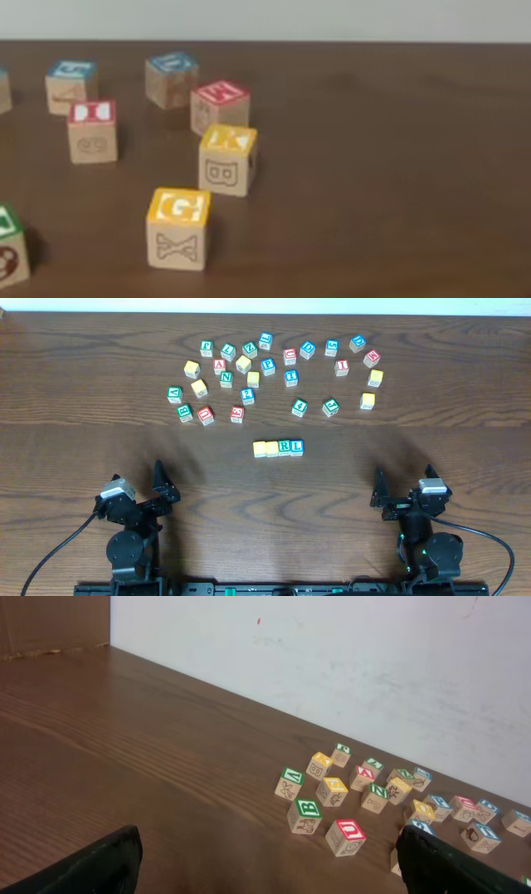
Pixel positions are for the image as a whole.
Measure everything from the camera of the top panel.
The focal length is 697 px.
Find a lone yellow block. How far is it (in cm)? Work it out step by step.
Position in the image: (178, 228)
Edge pixels: (174, 270), (179, 190)
Size in the image = sqrt((179 - 174)^2 + (270 - 190)^2) = 80 px
True size ≈ 4.1 cm
Depth = focal length * true size / size in the image = 697 * 4.1 / 80 = 35.7 cm
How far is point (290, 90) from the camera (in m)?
0.53
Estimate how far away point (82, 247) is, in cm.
37.6
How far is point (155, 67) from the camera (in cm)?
50.3
